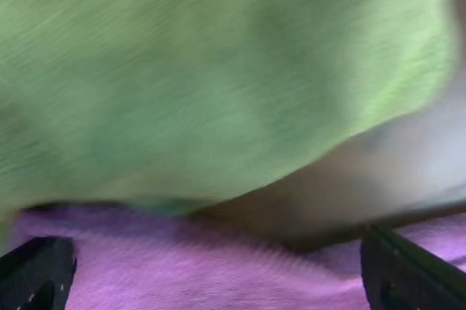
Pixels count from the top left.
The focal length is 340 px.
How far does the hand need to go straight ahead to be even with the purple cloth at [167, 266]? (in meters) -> Still 0.015 meters.
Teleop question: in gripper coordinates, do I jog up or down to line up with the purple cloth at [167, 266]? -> Move down.
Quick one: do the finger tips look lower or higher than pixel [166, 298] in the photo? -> The finger tips are higher in the photo.
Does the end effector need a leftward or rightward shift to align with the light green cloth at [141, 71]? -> Pretty sure it's left.
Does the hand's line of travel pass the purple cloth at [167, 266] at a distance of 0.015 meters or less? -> No.
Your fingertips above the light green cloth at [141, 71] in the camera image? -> No.
